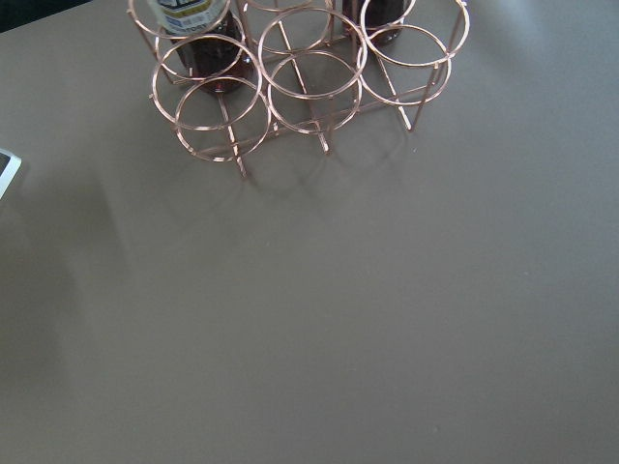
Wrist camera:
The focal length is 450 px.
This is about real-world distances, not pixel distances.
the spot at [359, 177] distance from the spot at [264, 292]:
148 mm
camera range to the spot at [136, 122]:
474 mm
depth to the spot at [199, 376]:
410 mm
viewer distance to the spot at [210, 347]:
416 mm
